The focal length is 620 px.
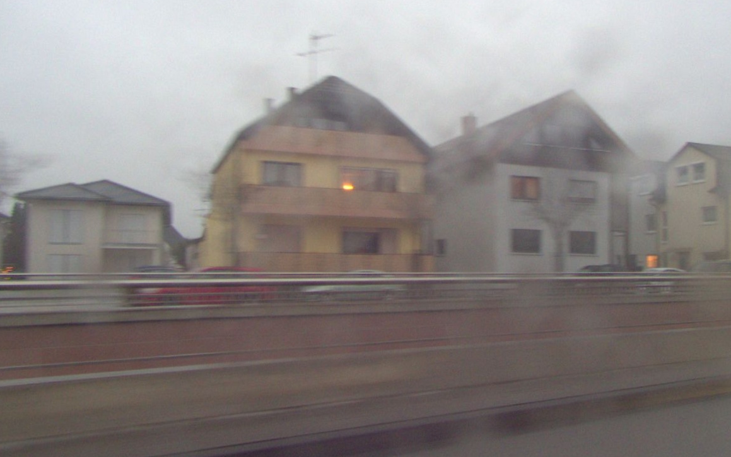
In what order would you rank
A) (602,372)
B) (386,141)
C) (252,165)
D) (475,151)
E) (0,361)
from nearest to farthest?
(602,372) < (0,361) < (252,165) < (386,141) < (475,151)

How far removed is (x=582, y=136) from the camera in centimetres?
3461

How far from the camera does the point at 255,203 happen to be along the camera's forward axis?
26583 mm

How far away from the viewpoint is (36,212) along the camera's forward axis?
4351 cm

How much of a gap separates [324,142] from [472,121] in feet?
50.5

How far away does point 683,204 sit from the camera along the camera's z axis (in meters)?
41.4

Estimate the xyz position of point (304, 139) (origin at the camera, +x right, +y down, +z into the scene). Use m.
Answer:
(-2.76, -3.88, 28.50)

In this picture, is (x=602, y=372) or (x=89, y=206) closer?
(x=602, y=372)

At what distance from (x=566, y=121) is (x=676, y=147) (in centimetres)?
1284

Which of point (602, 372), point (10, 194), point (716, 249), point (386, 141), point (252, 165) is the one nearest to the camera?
point (602, 372)

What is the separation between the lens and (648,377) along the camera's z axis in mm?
6646

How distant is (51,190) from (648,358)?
146ft

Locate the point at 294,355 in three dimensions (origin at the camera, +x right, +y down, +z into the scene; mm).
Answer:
(-1610, 2773, 14029)

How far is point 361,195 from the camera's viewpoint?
28.3m

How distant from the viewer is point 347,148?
2921 cm

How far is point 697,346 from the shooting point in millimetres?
7758

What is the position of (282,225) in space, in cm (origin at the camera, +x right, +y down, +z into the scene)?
(-379, -14, 2842)

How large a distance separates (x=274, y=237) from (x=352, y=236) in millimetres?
3945

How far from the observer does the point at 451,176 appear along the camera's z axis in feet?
120

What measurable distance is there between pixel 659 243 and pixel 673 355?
39.6 metres

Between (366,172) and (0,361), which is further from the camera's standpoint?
(366,172)

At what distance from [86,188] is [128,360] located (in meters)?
35.6

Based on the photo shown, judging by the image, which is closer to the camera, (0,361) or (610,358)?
(610,358)
